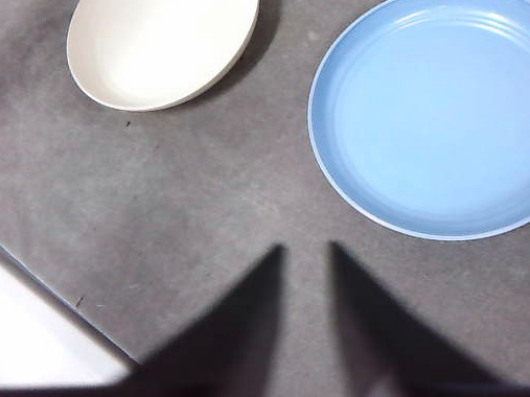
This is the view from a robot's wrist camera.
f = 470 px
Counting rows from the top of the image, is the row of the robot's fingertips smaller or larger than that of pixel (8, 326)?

The row number is smaller for the robot's fingertips.

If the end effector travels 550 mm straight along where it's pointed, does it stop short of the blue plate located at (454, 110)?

No

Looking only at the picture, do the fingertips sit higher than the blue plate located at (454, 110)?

No.

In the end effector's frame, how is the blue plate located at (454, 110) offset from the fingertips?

You'd move 112 mm to the right, 32 mm down and 236 mm forward.

